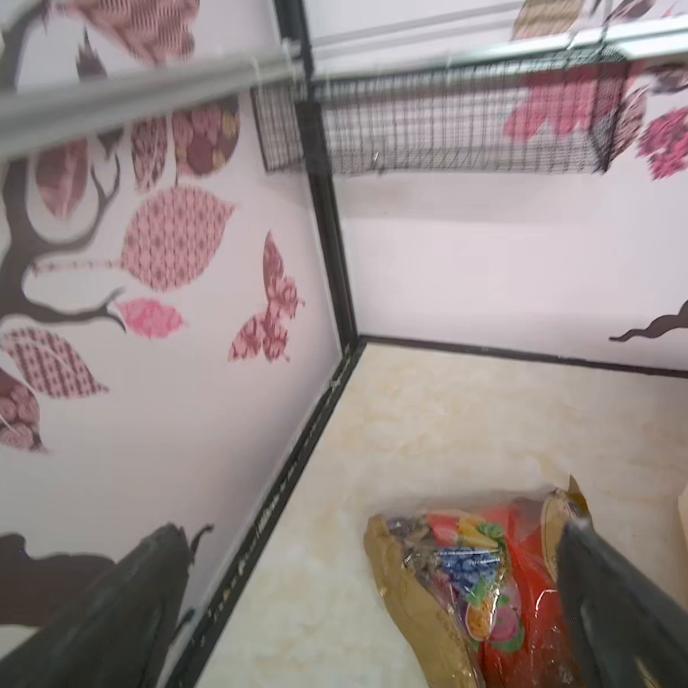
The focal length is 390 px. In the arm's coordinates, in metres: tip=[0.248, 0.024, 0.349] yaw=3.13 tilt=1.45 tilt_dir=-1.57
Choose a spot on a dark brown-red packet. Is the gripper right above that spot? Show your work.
Dark brown-red packet: at (465, 572)
Spot straight below the gripper: below the picture
Error right in the picture ≈ 0.054 m
Error up in the picture ≈ 0.123 m
Picture right, in the arm's axes = (cos(yaw), sin(yaw)) = (cos(3.13), sin(3.13)) = (-1.000, 0.012)
Picture up, in the arm's axes = (-sin(yaw), cos(yaw)) = (-0.012, -1.000)
Move = error right × picture right + error up × picture up = 0.054 × (-1.000, 0.012) + 0.123 × (-0.012, -1.000) = (-0.055, -0.122) m
New position = tip + move = (0.248, 0.024) + (-0.055, -0.122) = (0.193, -0.098) m
Distance to move = √((-0.055)² + (-0.122)²) = 0.134 m
Lined up (within 0.02 m)? 0.134 ≥ 0.02, so no
